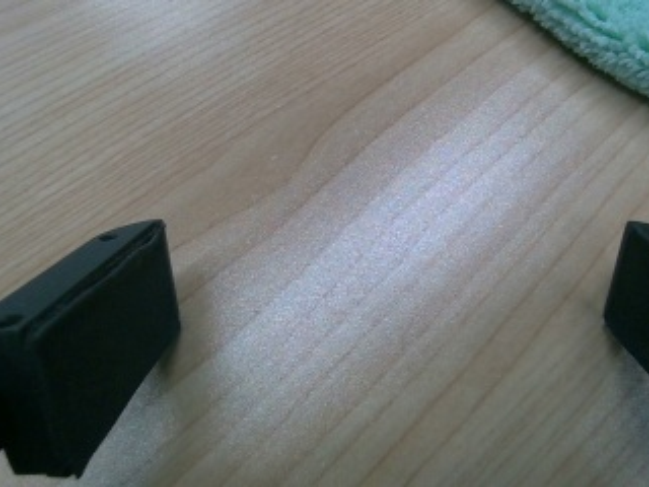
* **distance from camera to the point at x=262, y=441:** 8.8 centimetres.
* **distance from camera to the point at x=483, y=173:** 10.8 centimetres.
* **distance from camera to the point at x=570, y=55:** 12.0 centimetres.
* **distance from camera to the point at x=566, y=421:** 8.5 centimetres.
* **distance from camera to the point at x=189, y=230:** 10.7 centimetres.
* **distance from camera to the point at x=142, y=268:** 7.6 centimetres.
